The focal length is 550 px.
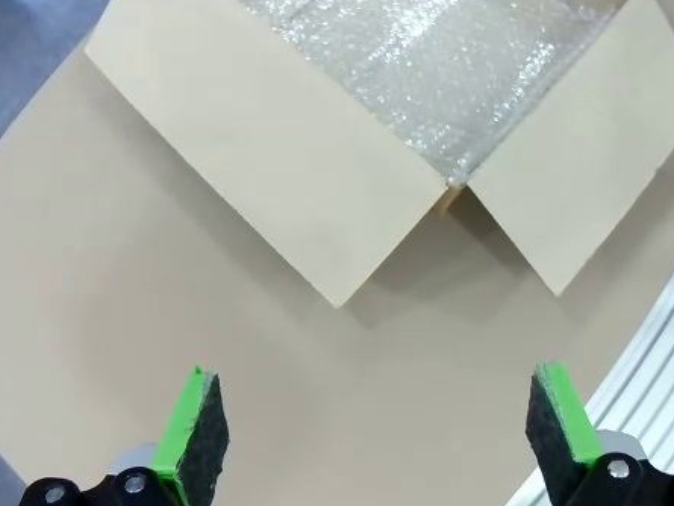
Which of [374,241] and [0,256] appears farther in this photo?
[0,256]

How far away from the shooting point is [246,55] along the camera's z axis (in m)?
0.39

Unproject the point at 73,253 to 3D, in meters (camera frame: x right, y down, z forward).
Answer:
(-0.245, 0.003, 0.472)

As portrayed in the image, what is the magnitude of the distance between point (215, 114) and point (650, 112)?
0.35 metres

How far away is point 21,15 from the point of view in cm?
154.2

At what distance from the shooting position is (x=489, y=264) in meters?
0.45

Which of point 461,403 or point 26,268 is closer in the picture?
point 461,403

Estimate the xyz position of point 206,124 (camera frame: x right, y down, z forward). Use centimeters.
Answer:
(-10.3, -10.0, 41.7)

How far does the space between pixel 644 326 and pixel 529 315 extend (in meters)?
0.23

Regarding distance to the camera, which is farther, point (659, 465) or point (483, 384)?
point (659, 465)

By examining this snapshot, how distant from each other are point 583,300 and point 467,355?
0.12m

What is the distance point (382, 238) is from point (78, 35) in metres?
1.56

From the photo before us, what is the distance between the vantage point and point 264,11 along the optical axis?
0.48 m

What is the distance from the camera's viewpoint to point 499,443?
0.43 m

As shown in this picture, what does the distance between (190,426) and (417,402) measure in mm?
349

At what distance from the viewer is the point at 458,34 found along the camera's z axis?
0.47 meters

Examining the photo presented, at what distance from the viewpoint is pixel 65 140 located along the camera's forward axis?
0.49m

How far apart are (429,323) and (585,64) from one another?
0.24m

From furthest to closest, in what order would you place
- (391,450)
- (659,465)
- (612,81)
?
(659,465)
(391,450)
(612,81)

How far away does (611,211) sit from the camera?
390mm

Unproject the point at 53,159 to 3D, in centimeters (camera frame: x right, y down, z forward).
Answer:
(-27.9, -8.9, 48.6)

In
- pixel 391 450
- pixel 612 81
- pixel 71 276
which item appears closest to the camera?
pixel 612 81

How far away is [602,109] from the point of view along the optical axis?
0.37 m
